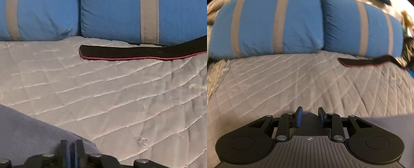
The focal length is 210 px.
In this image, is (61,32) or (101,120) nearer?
(101,120)

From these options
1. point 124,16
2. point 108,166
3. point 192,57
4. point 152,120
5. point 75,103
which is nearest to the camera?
point 108,166

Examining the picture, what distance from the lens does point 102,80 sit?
1.228ft

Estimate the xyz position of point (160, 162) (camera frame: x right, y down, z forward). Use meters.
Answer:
(0.061, 0.079, 0.203)

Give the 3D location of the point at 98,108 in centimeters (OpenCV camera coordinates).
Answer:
(-0.7, 3.4, 29.8)

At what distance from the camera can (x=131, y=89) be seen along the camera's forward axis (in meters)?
0.340

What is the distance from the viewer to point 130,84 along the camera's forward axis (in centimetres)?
35.7

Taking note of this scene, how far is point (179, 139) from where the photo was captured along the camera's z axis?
23.0 cm

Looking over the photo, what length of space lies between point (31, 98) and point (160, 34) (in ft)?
1.051

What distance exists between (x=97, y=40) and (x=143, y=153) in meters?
0.354

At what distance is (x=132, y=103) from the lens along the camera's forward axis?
306 mm

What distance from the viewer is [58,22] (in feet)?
1.771

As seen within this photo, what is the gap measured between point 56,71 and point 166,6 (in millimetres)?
285

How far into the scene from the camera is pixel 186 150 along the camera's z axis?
0.698ft

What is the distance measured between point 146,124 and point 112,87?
0.108m

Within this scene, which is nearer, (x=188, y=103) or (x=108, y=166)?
(x=108, y=166)

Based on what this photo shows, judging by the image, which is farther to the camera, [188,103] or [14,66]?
[14,66]

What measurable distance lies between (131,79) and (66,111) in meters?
0.137

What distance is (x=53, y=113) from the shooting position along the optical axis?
0.291 metres

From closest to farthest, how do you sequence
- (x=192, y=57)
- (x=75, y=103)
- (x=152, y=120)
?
1. (x=152, y=120)
2. (x=75, y=103)
3. (x=192, y=57)

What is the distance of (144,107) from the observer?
0.294 m

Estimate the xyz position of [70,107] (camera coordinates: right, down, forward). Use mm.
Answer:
(-47, 35, 303)

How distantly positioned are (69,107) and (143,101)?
10.9cm
